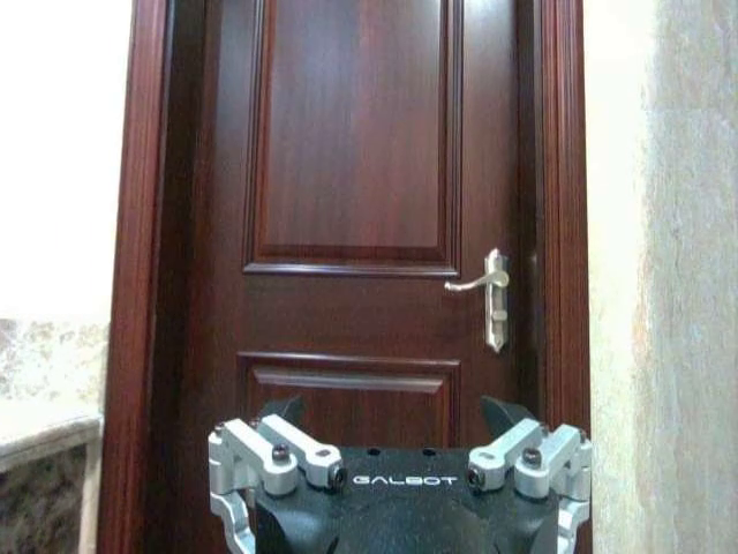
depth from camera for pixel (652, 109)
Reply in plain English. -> Along the camera's viewing axis, pixel (652, 109) is 0.632 m out.
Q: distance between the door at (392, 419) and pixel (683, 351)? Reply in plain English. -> The distance separating the door at (392, 419) and pixel (683, 351) is roughly 0.487 m.
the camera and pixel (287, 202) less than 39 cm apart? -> no
